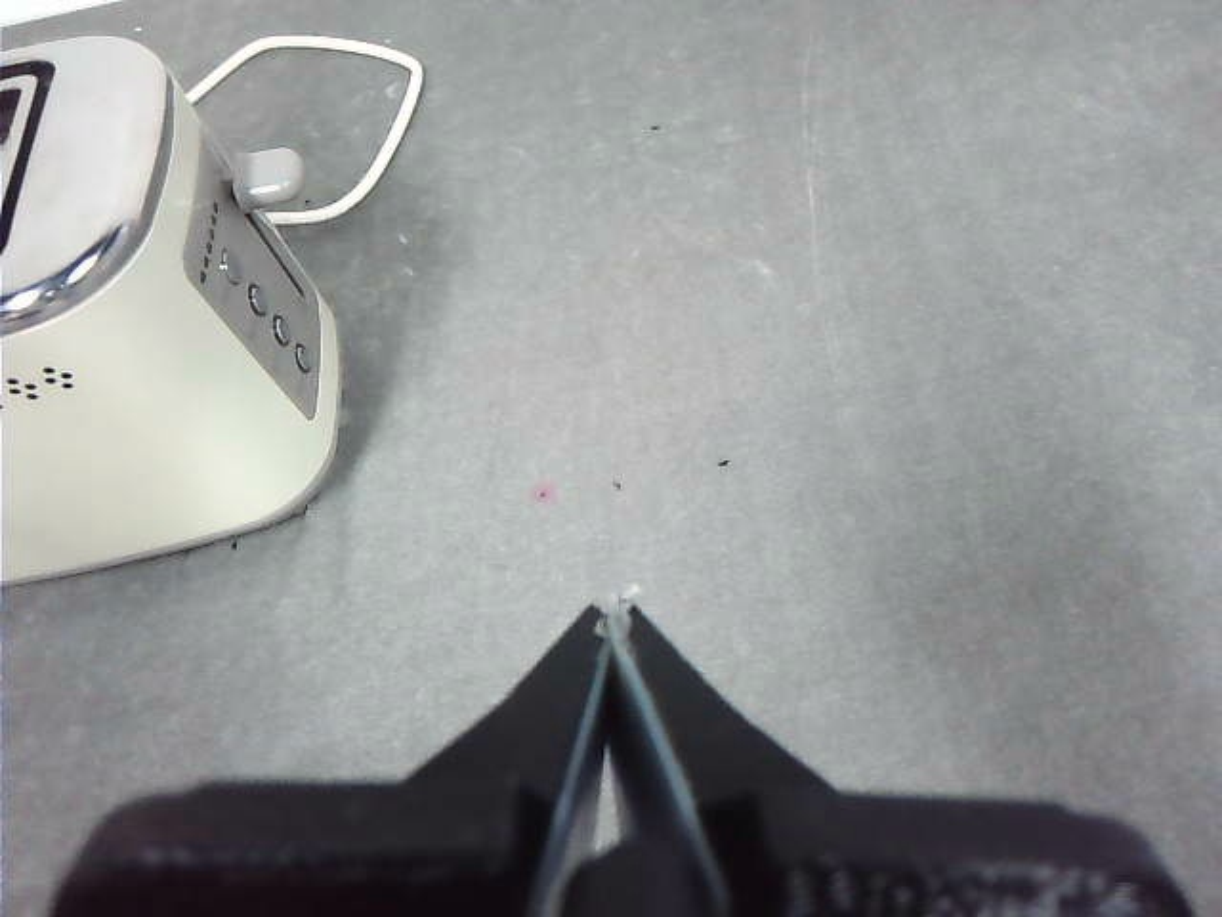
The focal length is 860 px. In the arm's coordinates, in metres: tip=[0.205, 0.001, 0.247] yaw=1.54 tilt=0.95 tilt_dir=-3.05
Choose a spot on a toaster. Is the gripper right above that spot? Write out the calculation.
Toaster: pixel (172, 352)
Going straight down, the gripper lands at: (714, 855)
Error right in the picture ~ -0.187 m
Error up in the picture ~ 0.153 m
Picture right, in the arm's axes = (cos(yaw), sin(yaw)) = (cos(1.54), sin(1.54)) = (0.031, 1.000)
Picture up, in the arm's axes = (-sin(yaw), cos(yaw)) = (-1.000, 0.031)
Move = error right * picture right + error up * picture up = -0.187 * (0.031, 1.000) + 0.153 * (-1.000, 0.031) = (-0.159, -0.182) m
New position = tip + move = (0.205, 0.001) + (-0.159, -0.182) = (0.046, -0.181) m
Length of the move = sqrt((-0.159)**2 + (-0.182)**2) = 0.242 m
Lined up (within 0.02 m)? 0.242 >= 0.02, so no
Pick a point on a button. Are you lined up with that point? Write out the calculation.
Button: pixel (231, 268)
Going straight down, the gripper lands at: (714, 855)
Error right in the picture ~ -0.178 m
Error up in the picture ~ 0.200 m
Picture right, in the arm's axes = (cos(yaw), sin(yaw)) = (cos(1.54), sin(1.54)) = (0.031, 1.000)
Picture up, in the arm's axes = (-sin(yaw), cos(yaw)) = (-1.000, 0.031)
Move = error right * picture right + error up * picture up = -0.178 * (0.031, 1.000) + 0.200 * (-1.000, 0.031) = (-0.206, -0.172) m
New position = tip + move = (0.205, 0.001) + (-0.206, -0.172) = (-0.001, -0.171) m
Length of the move = sqrt((-0.206)**2 + (-0.172)**2) = 0.268 m
Lined up (within 0.02 m)? 0.268 >= 0.02, so no
